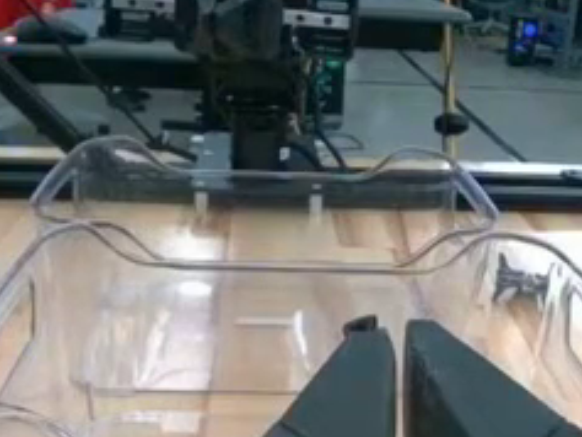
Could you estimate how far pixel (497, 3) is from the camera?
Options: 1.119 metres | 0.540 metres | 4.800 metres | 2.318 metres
4.800 metres
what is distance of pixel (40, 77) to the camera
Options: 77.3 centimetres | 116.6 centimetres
116.6 centimetres
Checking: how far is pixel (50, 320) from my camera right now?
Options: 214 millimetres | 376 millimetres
376 millimetres
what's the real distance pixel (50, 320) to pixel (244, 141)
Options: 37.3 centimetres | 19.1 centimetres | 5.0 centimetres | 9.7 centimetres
37.3 centimetres
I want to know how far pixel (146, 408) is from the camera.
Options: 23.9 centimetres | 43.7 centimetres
43.7 centimetres
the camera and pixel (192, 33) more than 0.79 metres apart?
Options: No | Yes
No
